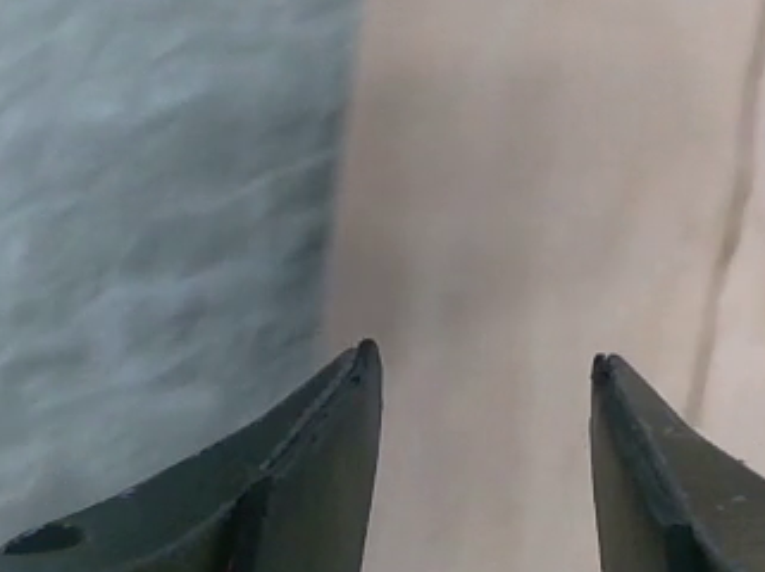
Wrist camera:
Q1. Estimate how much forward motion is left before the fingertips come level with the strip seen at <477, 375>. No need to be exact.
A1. 5 centimeters.

